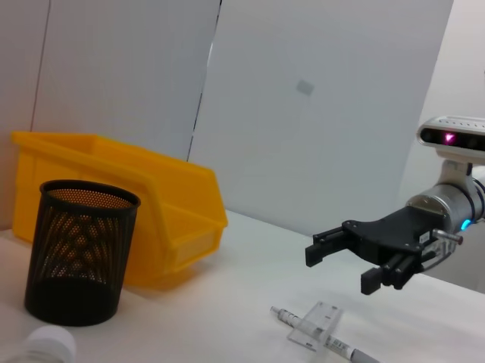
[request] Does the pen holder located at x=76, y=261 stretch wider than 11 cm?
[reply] No
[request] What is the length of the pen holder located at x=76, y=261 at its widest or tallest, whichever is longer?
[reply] 12.9 cm
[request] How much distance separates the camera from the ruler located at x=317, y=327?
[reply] 46.0 cm
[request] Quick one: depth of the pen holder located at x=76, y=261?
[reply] 37.4 cm
